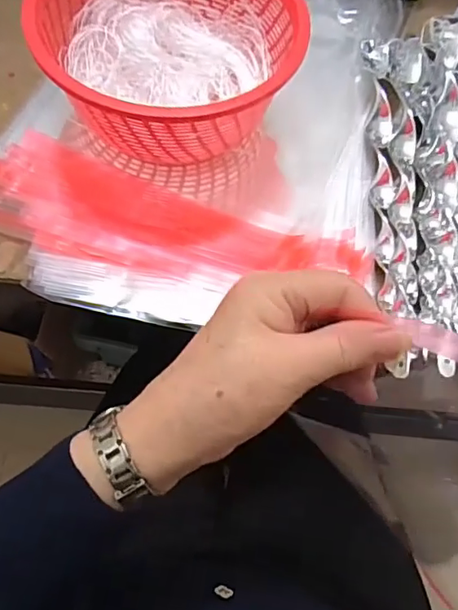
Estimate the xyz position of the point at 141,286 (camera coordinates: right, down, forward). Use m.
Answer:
(-0.059, -0.012, 0.365)

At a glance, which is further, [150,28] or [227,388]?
[150,28]

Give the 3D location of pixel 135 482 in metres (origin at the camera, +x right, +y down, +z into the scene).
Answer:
(-0.040, 0.077, 0.228)

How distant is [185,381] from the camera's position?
229 millimetres

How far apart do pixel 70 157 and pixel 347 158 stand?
210 millimetres

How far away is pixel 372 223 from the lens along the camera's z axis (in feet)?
1.29

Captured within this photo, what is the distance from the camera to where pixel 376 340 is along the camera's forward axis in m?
0.24

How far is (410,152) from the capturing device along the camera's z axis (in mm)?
408

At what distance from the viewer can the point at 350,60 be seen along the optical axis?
493 millimetres

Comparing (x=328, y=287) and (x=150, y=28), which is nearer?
(x=328, y=287)

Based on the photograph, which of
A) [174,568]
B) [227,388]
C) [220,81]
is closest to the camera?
[227,388]

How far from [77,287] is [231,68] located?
0.21m

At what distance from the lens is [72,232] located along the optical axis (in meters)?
0.38

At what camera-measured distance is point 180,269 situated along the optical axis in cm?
37.1

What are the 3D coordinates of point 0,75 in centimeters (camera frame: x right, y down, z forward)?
(-18.7, -18.8, 45.6)

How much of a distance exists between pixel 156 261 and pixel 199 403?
170 mm

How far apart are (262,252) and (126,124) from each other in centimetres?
12.1

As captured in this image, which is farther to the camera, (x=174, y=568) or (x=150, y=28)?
(x=150, y=28)

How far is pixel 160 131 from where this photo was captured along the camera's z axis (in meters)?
0.35

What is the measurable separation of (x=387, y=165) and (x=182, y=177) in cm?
15.4

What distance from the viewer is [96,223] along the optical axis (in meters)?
0.38

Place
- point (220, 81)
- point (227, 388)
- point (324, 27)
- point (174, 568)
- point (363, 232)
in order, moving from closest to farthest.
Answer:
point (227, 388) < point (174, 568) < point (363, 232) < point (220, 81) < point (324, 27)

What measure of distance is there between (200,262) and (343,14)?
317mm
